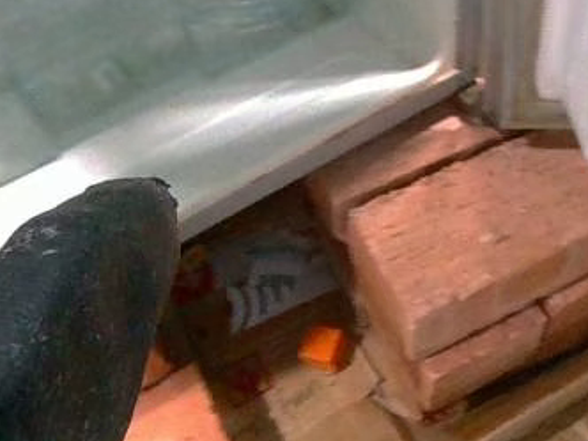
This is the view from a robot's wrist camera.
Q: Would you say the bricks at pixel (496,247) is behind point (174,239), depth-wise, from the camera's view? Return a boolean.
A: true
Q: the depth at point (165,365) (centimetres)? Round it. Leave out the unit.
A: 56
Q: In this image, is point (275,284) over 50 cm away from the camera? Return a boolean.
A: true
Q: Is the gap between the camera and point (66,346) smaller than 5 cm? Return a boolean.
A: false
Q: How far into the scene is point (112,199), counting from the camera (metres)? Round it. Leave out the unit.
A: 0.09
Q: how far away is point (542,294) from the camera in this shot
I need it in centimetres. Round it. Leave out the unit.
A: 47
